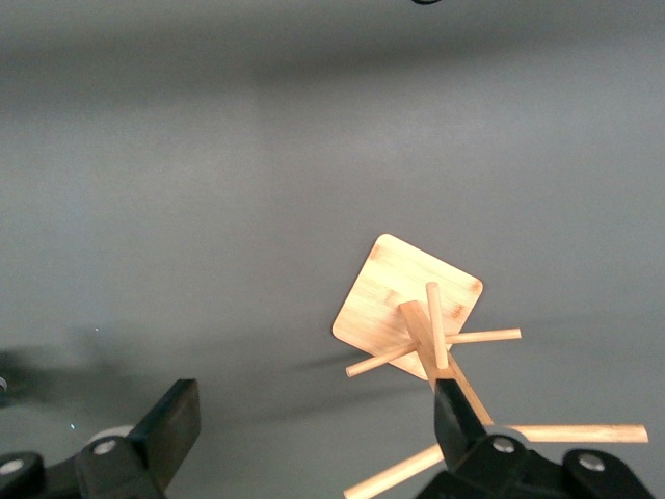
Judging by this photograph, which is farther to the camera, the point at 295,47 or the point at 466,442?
the point at 295,47

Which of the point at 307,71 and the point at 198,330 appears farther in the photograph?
the point at 198,330

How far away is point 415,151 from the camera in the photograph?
54.6cm

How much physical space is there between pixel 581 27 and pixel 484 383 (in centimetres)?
50.0

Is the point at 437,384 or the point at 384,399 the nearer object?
the point at 437,384

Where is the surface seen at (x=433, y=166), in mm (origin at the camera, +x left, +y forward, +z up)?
(-134, 547, 115)

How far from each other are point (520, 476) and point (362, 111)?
50.8 centimetres

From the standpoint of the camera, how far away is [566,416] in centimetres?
58.0

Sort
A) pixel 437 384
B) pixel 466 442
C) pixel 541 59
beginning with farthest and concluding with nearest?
pixel 541 59 > pixel 437 384 > pixel 466 442

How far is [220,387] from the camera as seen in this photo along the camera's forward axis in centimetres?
58.5

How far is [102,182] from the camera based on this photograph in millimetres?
559

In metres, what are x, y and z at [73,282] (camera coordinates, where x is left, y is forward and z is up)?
(0.377, 0.574, -0.045)

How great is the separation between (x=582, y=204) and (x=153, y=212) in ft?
1.95

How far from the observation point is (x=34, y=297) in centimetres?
57.7

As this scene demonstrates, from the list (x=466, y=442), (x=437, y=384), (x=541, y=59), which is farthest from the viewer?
(x=541, y=59)

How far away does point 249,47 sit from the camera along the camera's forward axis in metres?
0.54

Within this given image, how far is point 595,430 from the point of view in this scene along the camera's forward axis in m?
0.24

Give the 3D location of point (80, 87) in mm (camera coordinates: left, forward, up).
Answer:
(349, 546, 224)

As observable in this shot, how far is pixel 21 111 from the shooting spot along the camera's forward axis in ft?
1.81

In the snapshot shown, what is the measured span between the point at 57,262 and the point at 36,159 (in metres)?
0.15

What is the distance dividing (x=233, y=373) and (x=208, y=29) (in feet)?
1.57

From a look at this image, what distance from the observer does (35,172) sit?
1.834 ft

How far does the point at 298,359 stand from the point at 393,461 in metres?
0.21
